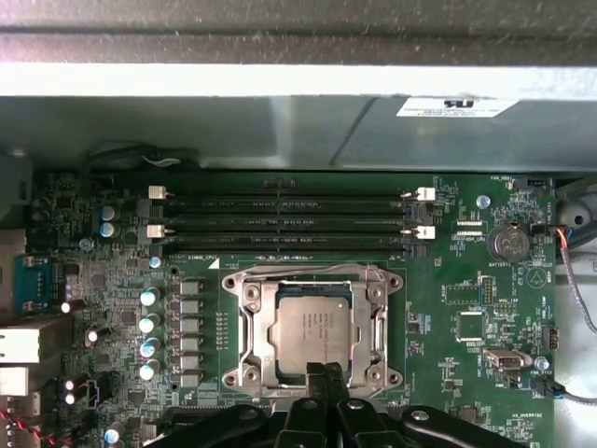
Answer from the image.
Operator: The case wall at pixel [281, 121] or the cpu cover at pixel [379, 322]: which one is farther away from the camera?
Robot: The cpu cover is more distant.
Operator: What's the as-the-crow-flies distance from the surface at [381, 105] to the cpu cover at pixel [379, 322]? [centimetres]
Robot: About 13.4 cm apart.
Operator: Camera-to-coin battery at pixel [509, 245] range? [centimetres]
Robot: It's 20.9 cm away.
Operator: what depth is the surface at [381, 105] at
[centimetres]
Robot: About 10.6 cm from the camera.
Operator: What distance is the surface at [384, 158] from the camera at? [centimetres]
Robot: About 18.2 cm.
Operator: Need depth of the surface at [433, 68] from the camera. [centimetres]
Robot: 6.3 cm, roughly.
